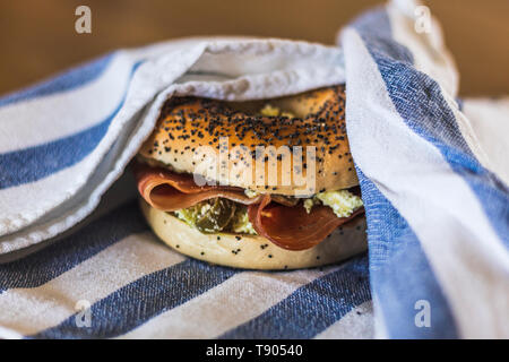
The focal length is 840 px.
**Jaw opening for the sandwich?
[A] 4.1 inches
[B] 1.9 inches
[C] 8.8 inches**
[A] 4.1 inches

**Depth of the sandwich from the viewer?
[A] 8.6 inches
[B] 14.5 inches
[C] 5.1 inches
[D] 24.4 inches**
[B] 14.5 inches

